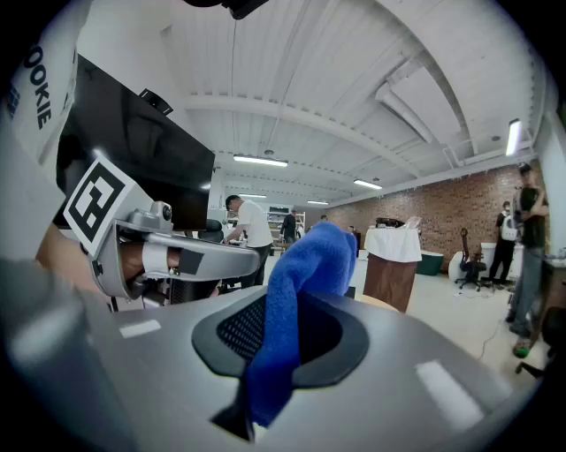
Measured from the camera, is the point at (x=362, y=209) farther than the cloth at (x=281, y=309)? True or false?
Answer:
True.
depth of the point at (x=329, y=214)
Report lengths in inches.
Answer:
About 271.9 in.
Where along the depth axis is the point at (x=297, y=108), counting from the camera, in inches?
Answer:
About 68.3 in.
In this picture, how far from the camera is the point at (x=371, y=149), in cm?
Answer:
About 226.9 cm.
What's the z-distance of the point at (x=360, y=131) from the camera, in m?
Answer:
About 2.078 m.
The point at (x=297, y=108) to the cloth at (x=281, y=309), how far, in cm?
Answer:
About 250.1 cm.
